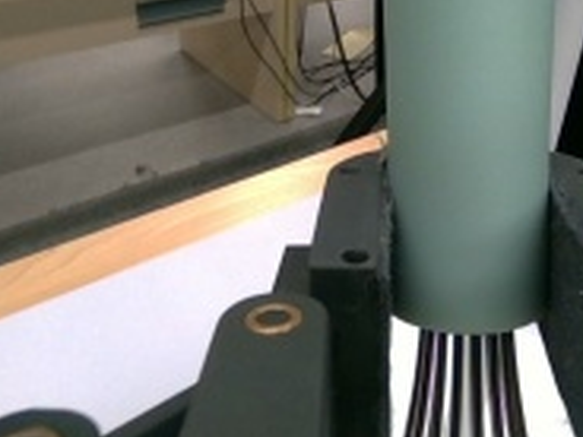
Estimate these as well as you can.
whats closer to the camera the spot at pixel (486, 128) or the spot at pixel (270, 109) spot at pixel (486, 128)
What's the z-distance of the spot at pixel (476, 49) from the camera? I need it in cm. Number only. 8.2
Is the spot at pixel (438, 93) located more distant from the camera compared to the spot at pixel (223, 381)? yes
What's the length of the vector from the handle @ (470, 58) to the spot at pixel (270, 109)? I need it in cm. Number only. 200.9
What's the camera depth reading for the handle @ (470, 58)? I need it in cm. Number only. 8.3
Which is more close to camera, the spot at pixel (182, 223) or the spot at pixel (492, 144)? spot at pixel (492, 144)
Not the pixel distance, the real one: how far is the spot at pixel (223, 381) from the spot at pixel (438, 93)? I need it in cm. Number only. 4.4
